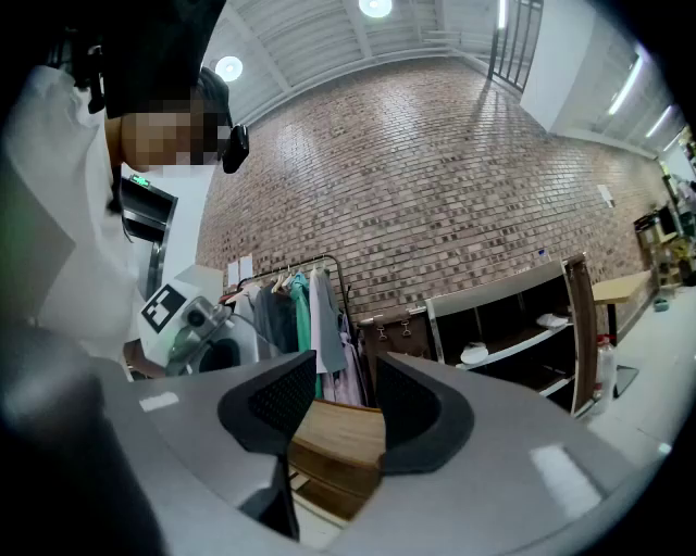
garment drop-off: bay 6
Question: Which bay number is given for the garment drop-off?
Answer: The garment drop-off is bay 6.

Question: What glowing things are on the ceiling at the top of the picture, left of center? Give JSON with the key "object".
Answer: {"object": "round ceiling lights"}

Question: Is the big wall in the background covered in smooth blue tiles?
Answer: No, it's brick, in brownish tones.

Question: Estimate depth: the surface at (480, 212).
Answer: Approx. 102.2 centimetres.

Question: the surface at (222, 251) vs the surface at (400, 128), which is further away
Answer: The surface at (222, 251).

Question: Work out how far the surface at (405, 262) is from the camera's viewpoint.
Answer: Approx. 115.6 centimetres.

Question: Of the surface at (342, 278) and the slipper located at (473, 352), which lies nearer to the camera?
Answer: The slipper located at (473, 352).

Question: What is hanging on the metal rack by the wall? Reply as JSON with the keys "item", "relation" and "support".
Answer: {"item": "clothes", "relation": "hanging on", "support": "metal rack"}

